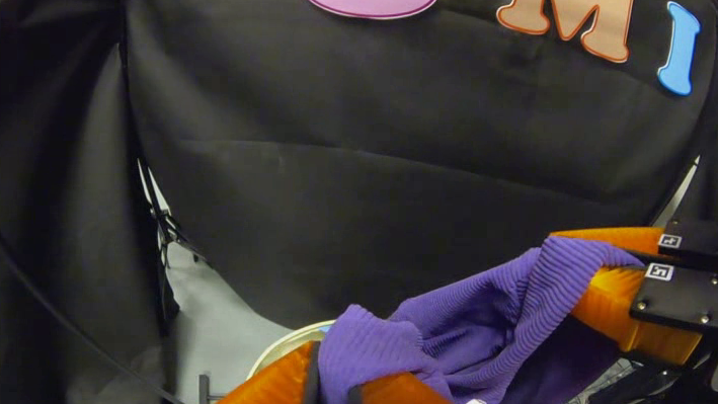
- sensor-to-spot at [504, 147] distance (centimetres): 53.2
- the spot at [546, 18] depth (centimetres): 37.8
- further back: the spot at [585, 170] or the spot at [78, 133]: spot at [585, 170]
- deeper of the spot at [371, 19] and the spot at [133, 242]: spot at [133, 242]
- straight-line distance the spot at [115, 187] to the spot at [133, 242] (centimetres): 14.8
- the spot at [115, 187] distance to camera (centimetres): 51.6
